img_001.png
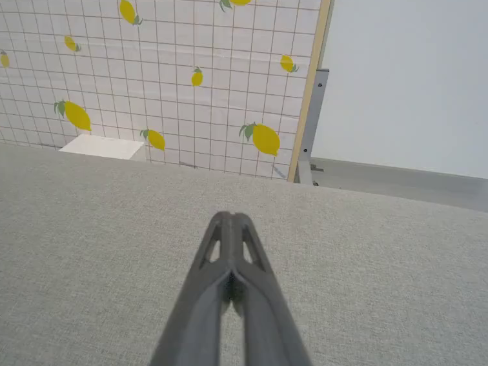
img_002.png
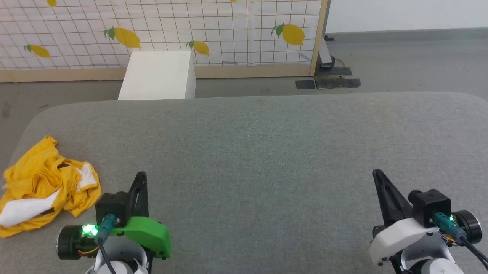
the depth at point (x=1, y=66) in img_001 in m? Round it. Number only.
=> 0.90
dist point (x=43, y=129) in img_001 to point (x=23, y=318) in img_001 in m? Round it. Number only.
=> 0.96
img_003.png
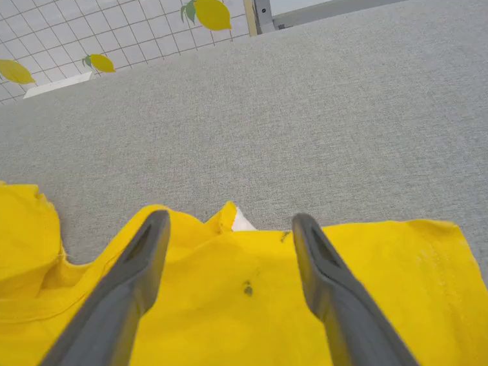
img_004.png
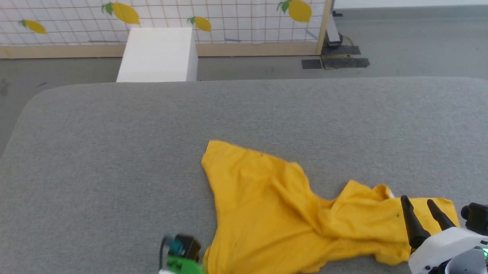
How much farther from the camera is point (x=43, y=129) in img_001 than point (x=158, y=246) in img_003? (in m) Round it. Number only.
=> 0.91
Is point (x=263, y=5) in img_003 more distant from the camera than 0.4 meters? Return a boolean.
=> True
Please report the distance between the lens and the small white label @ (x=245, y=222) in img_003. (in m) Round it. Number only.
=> 0.20
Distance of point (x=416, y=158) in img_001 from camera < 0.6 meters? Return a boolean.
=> False
